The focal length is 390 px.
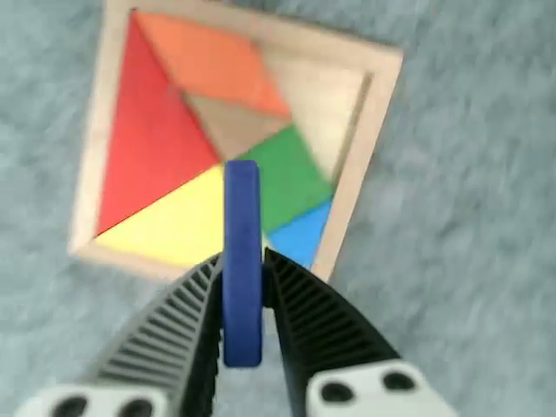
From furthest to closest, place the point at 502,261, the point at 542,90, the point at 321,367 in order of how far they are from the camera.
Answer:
the point at 502,261 → the point at 542,90 → the point at 321,367

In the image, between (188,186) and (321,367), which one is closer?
(321,367)

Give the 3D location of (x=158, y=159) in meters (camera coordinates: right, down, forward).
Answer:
(-0.049, -0.020, 0.177)

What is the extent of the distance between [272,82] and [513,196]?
0.391 ft

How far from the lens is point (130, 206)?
18.5 centimetres

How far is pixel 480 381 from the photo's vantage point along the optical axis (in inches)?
8.03

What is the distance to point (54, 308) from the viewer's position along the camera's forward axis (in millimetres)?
207

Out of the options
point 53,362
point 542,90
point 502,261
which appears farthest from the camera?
point 53,362

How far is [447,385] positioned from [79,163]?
21.8cm

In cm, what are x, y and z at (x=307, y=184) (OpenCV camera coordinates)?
(1.7, -0.8, 17.5)

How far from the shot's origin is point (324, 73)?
162 millimetres

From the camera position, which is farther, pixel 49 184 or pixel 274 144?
pixel 49 184

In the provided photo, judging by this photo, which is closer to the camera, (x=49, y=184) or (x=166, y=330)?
(x=166, y=330)

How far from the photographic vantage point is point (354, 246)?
18.7 centimetres

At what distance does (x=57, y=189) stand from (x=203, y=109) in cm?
8.9

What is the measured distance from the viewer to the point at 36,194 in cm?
20.0

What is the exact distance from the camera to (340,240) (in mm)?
184

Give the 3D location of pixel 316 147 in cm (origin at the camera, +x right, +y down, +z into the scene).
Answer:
(2.1, -2.4, 17.0)

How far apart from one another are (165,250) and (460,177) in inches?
5.47

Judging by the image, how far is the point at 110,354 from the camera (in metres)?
0.083

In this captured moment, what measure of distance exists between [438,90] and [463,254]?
77 millimetres

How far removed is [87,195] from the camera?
0.612 feet

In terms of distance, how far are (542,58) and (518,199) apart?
2.35 inches
